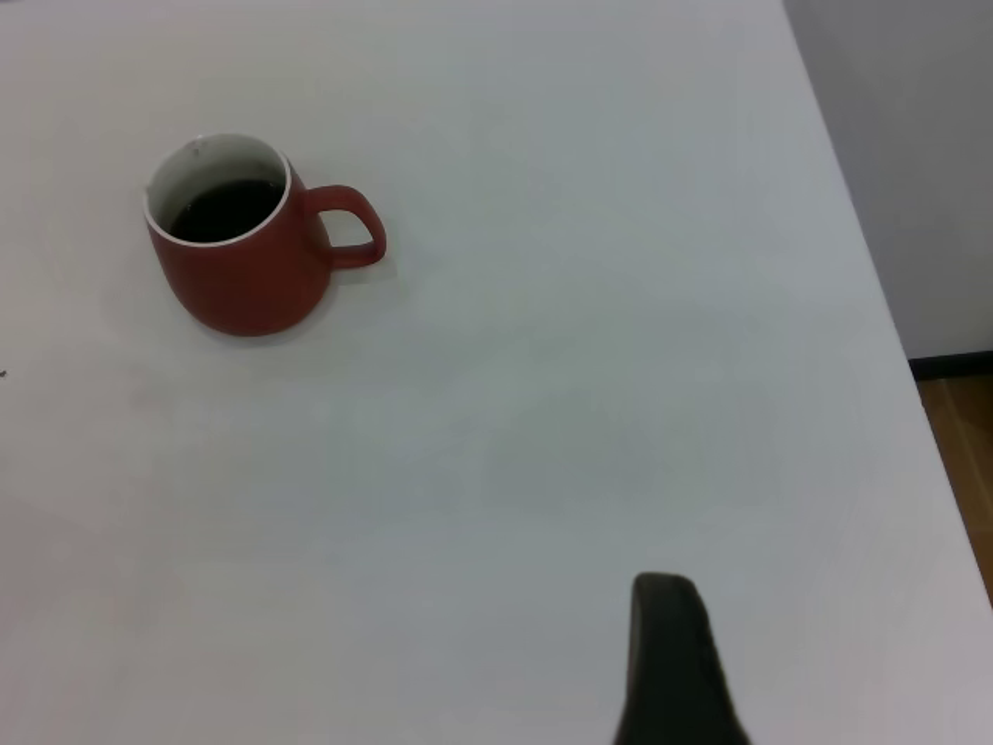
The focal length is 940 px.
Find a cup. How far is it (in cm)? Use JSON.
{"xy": [241, 270], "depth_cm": 50.2}
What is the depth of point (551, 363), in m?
0.543
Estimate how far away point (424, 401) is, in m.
0.533
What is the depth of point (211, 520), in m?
0.501
